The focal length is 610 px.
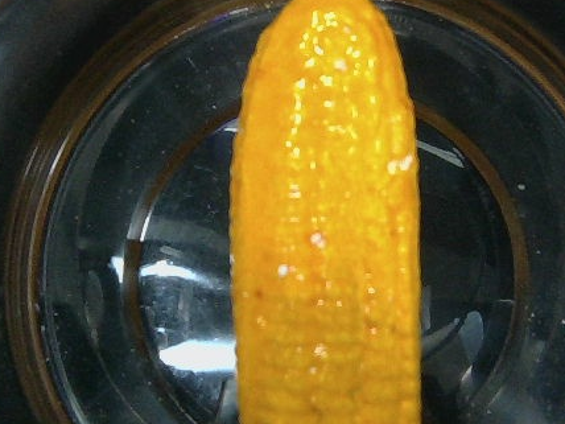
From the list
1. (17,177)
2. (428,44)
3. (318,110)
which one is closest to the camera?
(318,110)

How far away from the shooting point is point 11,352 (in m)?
0.183

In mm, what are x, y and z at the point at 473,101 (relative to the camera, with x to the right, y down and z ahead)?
(63, -37, 200)

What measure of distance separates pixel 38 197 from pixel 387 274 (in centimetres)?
11.6

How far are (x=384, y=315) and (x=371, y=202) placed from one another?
0.076ft

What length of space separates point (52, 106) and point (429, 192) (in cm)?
12.5

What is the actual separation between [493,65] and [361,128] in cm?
8.9

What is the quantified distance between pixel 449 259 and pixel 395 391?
0.310 feet

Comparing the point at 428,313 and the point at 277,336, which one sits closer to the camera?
the point at 277,336

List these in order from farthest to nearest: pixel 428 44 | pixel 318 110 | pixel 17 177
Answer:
pixel 428 44
pixel 17 177
pixel 318 110

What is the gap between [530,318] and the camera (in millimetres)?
205

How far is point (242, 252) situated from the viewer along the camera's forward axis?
12.8 centimetres

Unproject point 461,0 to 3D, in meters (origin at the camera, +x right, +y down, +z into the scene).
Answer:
(0.055, -0.065, 0.184)

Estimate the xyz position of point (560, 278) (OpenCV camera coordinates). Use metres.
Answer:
(0.091, 0.022, 0.199)

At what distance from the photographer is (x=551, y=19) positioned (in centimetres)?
16.6

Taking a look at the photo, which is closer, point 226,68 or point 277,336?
point 277,336

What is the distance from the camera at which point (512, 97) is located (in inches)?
7.56

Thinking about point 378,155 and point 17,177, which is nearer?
point 378,155

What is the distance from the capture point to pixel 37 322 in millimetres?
192

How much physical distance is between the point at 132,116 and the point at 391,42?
9.7 centimetres

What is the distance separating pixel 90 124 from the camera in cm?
19.0

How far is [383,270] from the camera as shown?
12.6 cm

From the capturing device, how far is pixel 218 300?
0.705 ft
